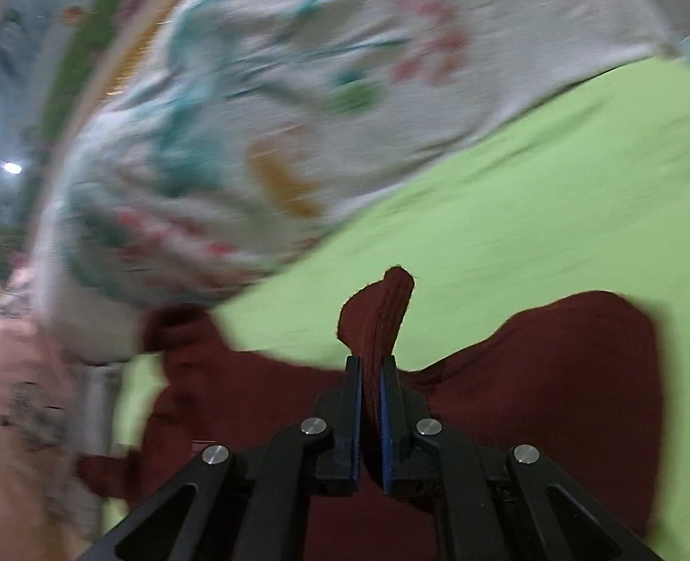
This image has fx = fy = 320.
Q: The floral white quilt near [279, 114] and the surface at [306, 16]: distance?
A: 127 mm or so.
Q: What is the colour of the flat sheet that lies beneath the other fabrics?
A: Light green
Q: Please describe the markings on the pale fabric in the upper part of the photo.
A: The pale fabric bears a blurred print with patches of teal, red, green and orange-brown.
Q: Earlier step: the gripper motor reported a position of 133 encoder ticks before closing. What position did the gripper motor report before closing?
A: 133 encoder ticks
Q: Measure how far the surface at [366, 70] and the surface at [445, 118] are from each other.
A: ~100 mm
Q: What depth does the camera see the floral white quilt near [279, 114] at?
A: The depth is 322 mm.
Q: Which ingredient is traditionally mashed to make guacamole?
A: Avocado
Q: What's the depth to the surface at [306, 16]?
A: 262 mm from the camera.
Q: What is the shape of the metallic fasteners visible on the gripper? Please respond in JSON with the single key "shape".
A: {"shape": "round"}
